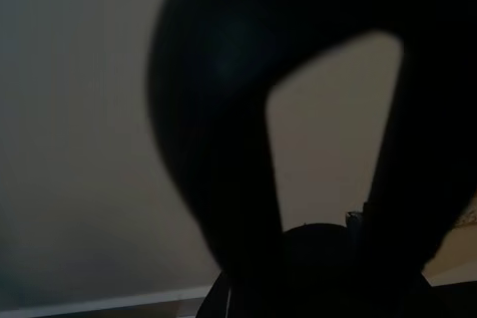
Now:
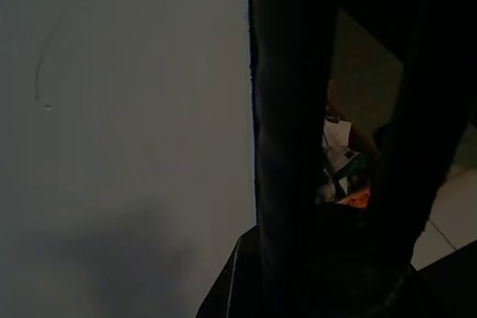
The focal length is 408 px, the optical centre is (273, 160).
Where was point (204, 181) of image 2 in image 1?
hidden
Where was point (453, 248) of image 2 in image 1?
out of view
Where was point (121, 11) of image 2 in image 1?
out of view
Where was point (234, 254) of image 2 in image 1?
on the gripper
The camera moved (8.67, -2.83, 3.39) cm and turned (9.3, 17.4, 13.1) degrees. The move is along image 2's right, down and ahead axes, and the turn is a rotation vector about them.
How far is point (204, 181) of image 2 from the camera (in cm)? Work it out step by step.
Match in image 1: hidden, so can't triangulate
Depth by eye: about 37.2 cm
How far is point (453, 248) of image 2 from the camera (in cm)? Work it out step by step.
Match in image 1: out of view, so can't triangulate
Depth by eye: about 83.9 cm
